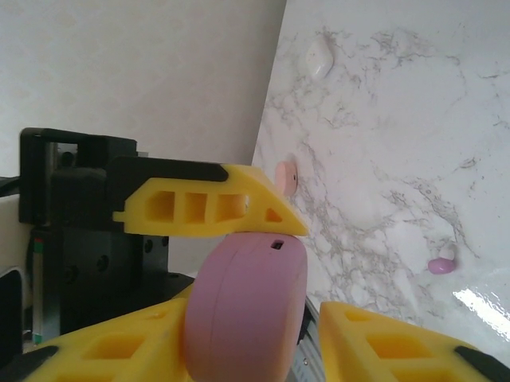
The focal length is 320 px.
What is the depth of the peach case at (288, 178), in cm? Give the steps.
Actual span ≈ 3.9 cm
Opposite edges: (275, 178), (297, 178)
Span in the image = 297 - 275 = 22 px
Distance from the camera = focal length × actual span / span in the image = 320 × 3.9 / 22 = 56.7 cm
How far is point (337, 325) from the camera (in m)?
0.074
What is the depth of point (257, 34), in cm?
66.3
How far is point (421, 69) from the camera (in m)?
0.313
